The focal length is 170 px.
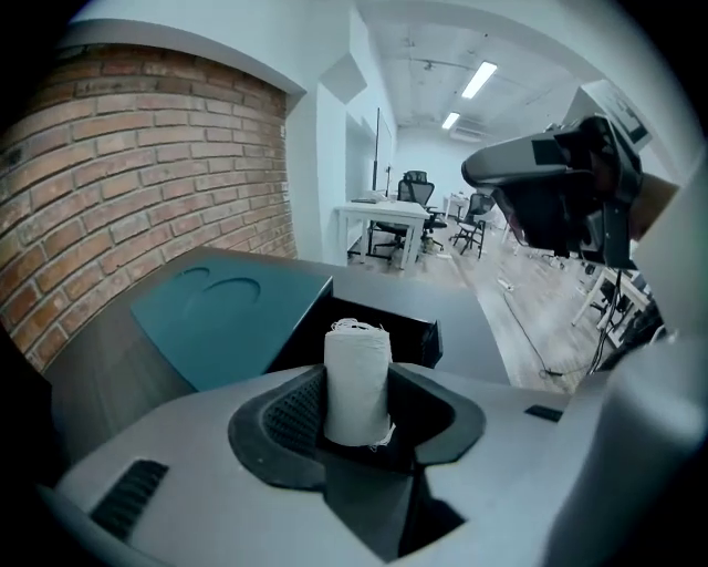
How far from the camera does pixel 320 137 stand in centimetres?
71.2

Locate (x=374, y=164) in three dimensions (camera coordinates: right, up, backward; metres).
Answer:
(0.193, 1.203, -1.494)

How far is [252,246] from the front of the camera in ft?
2.34

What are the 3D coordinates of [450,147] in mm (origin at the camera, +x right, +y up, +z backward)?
(2721, 3837, -3613)

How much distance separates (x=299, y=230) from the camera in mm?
994

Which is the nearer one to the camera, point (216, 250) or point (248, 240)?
point (216, 250)

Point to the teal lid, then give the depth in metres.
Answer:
(227, 310), 0.131 metres

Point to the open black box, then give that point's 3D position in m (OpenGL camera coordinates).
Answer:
[418,334], at (0.066, -0.055, -0.163)

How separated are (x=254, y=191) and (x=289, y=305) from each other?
0.78m

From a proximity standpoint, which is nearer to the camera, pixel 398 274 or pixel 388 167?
pixel 398 274

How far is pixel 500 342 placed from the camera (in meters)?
1.04

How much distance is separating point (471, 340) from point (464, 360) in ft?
0.13

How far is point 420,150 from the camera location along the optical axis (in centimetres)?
385.3

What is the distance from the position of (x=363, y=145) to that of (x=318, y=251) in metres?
1.56

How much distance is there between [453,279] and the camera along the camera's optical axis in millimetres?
1787

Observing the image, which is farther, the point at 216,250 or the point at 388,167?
the point at 388,167

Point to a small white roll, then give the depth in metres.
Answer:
(357,366), 0.098 metres

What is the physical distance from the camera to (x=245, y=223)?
0.64 metres

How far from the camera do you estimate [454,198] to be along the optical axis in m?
4.14

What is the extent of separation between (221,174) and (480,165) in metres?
0.77
